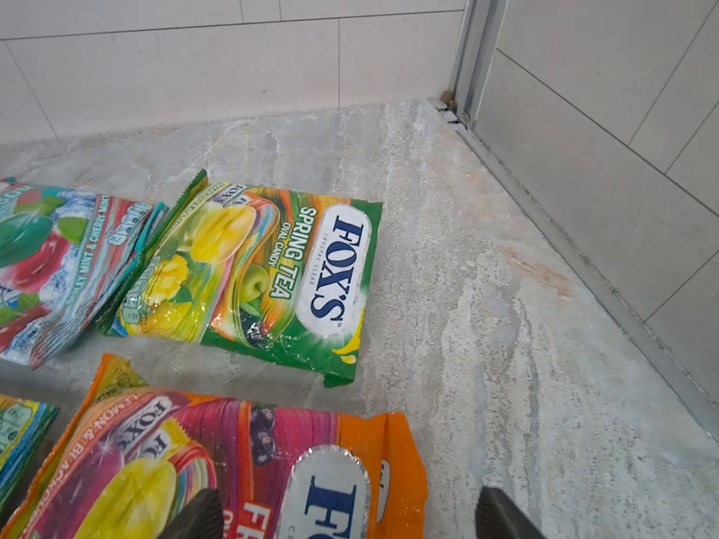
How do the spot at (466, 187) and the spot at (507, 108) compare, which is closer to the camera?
The spot at (466, 187).
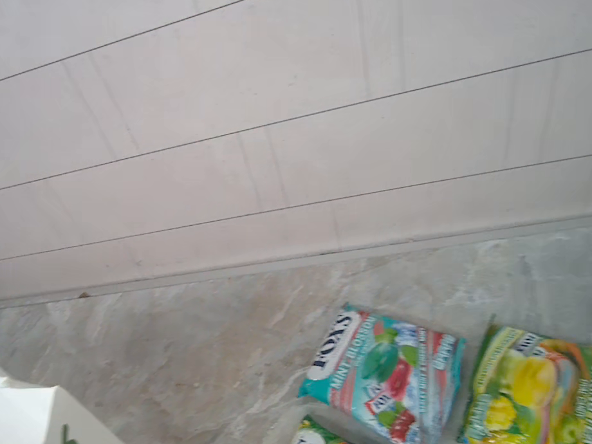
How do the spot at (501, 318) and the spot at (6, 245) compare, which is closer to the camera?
The spot at (501, 318).
